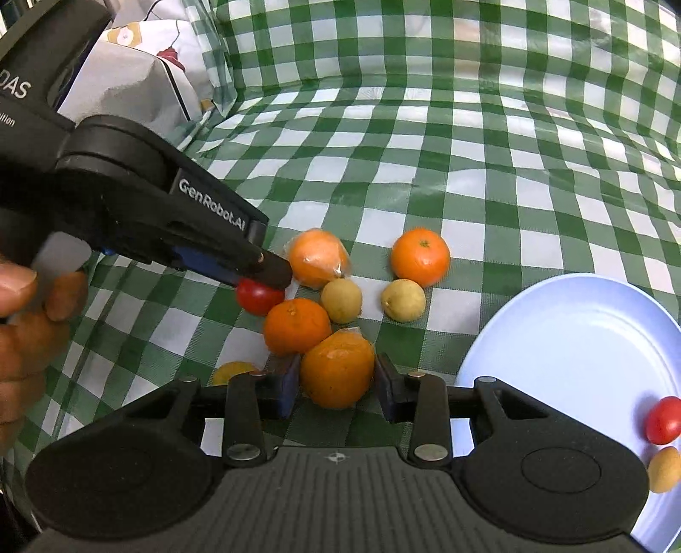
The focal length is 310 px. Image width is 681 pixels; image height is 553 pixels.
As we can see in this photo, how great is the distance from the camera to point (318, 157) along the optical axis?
282 millimetres

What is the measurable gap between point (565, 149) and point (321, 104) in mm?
295

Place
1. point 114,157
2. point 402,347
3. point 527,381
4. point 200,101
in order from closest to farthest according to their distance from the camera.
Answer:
point 114,157 < point 527,381 < point 402,347 < point 200,101

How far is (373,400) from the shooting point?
0.16 metres

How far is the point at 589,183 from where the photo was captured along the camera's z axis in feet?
0.71

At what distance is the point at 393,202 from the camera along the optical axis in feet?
0.79

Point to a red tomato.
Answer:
(663, 420)

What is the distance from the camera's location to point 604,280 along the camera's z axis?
0.14 metres

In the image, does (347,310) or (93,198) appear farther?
(347,310)

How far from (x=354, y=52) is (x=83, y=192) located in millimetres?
394

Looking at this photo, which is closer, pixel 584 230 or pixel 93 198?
pixel 93 198

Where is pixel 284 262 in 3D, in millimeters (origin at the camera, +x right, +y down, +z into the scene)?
(-29, -11, 170)

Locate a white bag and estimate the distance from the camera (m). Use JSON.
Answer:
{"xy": [141, 81], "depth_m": 0.263}

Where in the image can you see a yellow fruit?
[664,469]

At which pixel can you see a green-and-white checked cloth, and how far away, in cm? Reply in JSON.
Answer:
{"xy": [426, 149], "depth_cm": 27.0}

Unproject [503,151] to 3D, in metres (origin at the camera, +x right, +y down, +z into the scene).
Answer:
(0.161, -0.128, 0.257)

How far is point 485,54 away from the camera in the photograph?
0.28 meters

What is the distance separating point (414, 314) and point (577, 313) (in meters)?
0.11

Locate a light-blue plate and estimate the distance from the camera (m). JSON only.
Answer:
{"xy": [575, 340], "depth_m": 0.150}

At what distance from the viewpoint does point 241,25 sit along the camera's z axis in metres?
0.32

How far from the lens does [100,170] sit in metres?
0.06

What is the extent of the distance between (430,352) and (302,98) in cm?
37.3
